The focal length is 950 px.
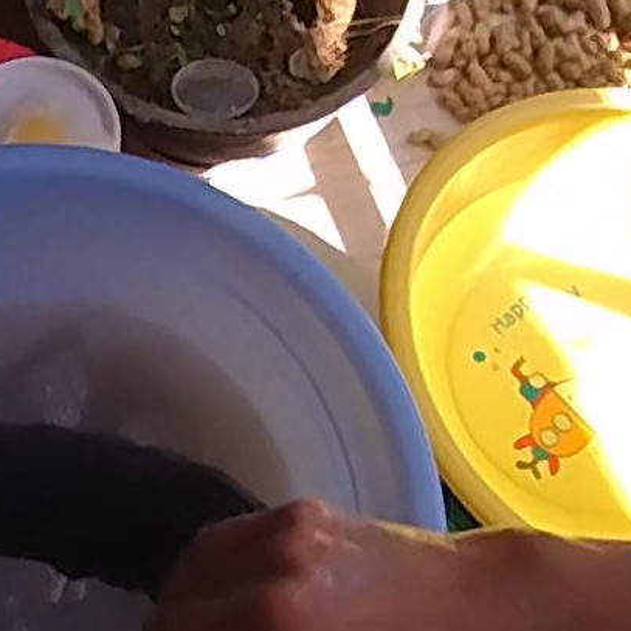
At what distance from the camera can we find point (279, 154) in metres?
1.00

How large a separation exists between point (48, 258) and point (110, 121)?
196mm

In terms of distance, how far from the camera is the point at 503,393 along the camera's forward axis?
697 mm

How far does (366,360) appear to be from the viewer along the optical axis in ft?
1.71

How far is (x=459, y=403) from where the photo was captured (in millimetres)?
683

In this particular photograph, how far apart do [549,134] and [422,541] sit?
422 mm

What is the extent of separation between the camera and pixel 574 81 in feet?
3.60

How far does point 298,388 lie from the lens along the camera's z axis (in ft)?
1.85

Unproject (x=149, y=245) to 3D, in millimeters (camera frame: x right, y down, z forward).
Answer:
(-101, -42, 564)

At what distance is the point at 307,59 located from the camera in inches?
32.81

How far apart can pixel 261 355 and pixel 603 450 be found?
264 mm

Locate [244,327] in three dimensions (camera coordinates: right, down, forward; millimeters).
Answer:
(-44, 8, 572)

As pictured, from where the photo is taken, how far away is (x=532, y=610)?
282 mm

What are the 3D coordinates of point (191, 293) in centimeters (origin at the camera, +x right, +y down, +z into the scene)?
(-7.7, -1.3, 58.0)

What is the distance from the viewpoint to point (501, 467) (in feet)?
2.22

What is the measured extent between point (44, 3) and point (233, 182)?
0.29 m

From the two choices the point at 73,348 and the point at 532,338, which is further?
the point at 532,338

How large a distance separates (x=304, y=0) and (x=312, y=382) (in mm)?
444

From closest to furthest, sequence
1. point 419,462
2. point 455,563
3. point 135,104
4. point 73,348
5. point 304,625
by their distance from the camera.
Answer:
point 304,625
point 455,563
point 419,462
point 73,348
point 135,104

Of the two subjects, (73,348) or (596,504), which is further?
(596,504)

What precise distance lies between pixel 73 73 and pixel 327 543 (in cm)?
55.4

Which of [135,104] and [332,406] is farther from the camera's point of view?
[135,104]

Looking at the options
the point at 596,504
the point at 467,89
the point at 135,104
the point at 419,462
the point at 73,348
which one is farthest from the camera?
the point at 467,89
